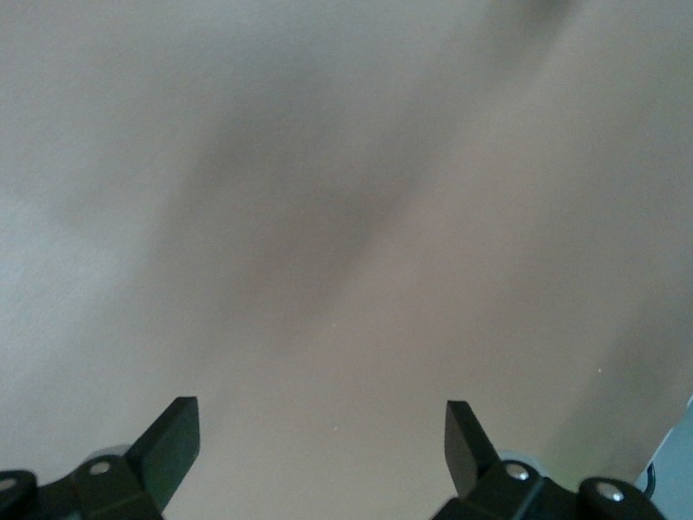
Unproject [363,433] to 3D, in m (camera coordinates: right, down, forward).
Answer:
(0.013, 0.163, 0.402)

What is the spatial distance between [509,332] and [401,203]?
20.8cm

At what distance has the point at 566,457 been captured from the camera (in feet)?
1.865

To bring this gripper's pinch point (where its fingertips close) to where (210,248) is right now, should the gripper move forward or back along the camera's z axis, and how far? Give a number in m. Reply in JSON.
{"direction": "forward", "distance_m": 0.136}

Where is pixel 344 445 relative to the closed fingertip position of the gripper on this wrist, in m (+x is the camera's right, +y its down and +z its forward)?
(0.006, 0.109, 0.232)

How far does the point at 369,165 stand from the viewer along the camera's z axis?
340mm

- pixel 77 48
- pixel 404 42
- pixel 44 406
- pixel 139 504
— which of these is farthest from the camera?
pixel 404 42

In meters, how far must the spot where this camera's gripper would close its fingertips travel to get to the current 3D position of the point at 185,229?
0.184

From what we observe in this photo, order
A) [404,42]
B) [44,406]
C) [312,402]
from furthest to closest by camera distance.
1. [312,402]
2. [404,42]
3. [44,406]

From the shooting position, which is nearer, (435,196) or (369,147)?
(369,147)

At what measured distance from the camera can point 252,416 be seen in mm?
346

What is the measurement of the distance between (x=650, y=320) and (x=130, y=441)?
64.4cm

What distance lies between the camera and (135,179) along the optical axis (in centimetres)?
26.9

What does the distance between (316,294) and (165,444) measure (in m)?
0.227

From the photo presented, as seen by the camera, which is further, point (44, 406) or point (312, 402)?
point (312, 402)

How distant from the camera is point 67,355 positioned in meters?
0.276

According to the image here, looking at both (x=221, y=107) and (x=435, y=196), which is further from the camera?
(x=435, y=196)

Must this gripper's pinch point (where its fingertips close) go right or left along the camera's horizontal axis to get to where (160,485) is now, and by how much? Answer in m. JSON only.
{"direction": "left", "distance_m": 0.045}

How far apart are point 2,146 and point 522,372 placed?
506 mm

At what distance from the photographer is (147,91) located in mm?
261

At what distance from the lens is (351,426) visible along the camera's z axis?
0.394 meters

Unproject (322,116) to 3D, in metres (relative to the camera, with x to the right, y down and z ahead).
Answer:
(-0.021, -0.111, 0.313)

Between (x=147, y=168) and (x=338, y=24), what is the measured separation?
169 mm

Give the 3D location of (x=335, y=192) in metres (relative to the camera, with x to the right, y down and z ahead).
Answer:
(-0.012, -0.057, 0.332)

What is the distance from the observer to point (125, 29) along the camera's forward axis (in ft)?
0.816

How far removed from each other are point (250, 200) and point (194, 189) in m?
0.039

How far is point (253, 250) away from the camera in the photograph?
1.031ft
